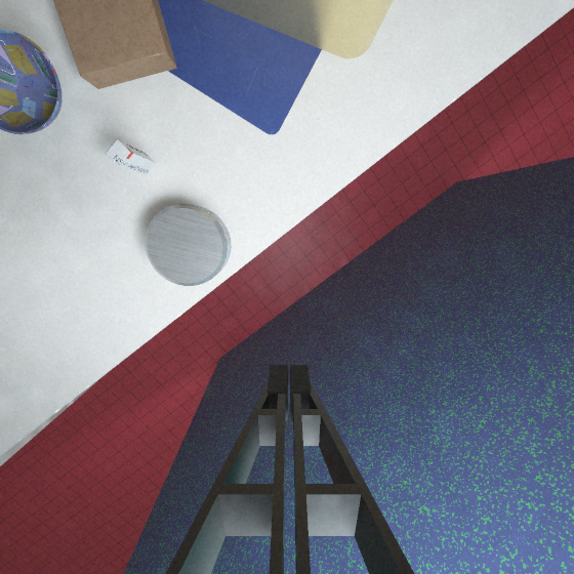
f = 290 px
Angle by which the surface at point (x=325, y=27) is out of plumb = 0°
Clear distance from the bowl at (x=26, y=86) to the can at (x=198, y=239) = 12.0 cm
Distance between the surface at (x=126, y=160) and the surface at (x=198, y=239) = 9.3 cm
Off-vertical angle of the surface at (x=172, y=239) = 90°
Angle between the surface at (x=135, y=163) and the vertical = 0°
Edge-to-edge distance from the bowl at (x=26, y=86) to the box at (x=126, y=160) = 6.3 cm
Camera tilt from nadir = 13°
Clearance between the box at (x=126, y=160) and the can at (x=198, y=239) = 4.5 cm
